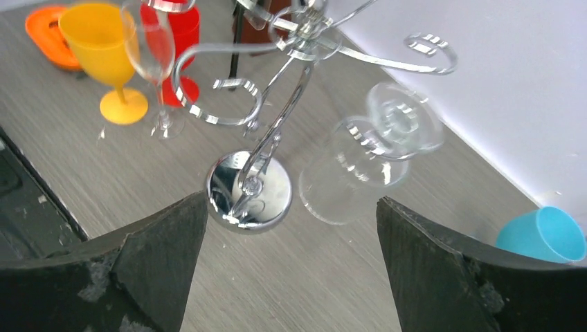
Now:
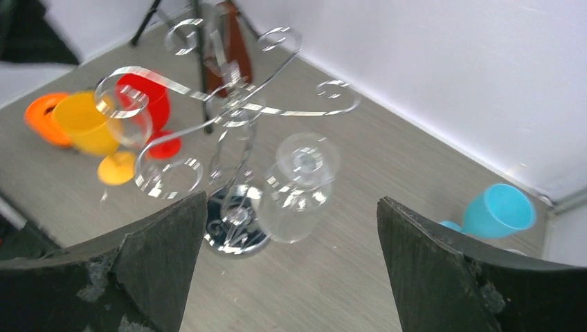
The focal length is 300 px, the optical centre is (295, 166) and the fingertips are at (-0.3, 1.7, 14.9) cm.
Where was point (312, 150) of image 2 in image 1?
[408, 109]
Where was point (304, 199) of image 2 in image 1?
[390, 166]
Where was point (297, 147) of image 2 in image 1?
[391, 98]
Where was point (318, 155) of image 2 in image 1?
[414, 117]
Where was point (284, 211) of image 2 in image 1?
[344, 177]
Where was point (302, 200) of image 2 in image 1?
[387, 167]
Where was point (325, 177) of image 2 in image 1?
[422, 144]
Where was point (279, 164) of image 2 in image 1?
[366, 111]
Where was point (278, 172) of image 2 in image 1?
[364, 122]
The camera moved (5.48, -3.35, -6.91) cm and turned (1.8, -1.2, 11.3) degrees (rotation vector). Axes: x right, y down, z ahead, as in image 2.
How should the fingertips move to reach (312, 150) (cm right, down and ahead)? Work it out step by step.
Same point in image 1: (408, 109)
Lens distortion: small
With the camera's turn undone = (408, 109) rotated by (-1.8, 1.2, -11.3) degrees = (402, 97)
Parallax in x = 402 - 312 = 90 px
Pixels from centre = 402 - 295 = 107 px
Depth = (focal length * move right - pixels from centre * move ahead) / parallax = (300 * 5.48 - 107 * (-6.91)) / 90 = (1644 - (-739.37)) / 90 = 2383.37 / 90 = 26.5 cm
Right of the camera = (x - centre x) * depth / focal length = (312 - 295) * 26.5 / 300 = 1.5 cm
Down from the camera = (y - centre y) * depth / focal length = (150 - 166) * 26.5 / 300 = -1.4 cm
Offset = (right, down, depth) - fingertips = (1.5, -1.4, 26.5) - (-0.3, 1.7, 14.9) = (1.8, -3.1, 11.6) cm
Would closing now pinch that exact spot? no
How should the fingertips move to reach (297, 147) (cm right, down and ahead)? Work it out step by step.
Same point in image 1: (391, 98)
Lens distortion: small
With the camera's turn undone = (391, 98) rotated by (-1.8, 1.2, -11.3) degrees = (383, 89)
Parallax in x = 383 - 297 = 86 px
Pixels from centre = 383 - 295 = 88 px
Depth = (focal length * move right - pixels from centre * move ahead) / parallax = (300 * 5.48 - 88 * (-6.91)) / 86 = (1644 - (-608.08)) / 86 = 2252.08 / 86 = 26.2 cm
Right of the camera = (x - centre x) * depth / focal length = (297 - 295) * 26.2 / 300 = 0.2 cm
Down from the camera = (y - centre y) * depth / focal length = (147 - 166) * 26.2 / 300 = -1.7 cm
Offset = (right, down, depth) - fingertips = (0.2, -1.7, 26.2) - (-0.3, 1.7, 14.9) = (0.5, -3.4, 11.3) cm
Would closing now pinch that exact spot? no
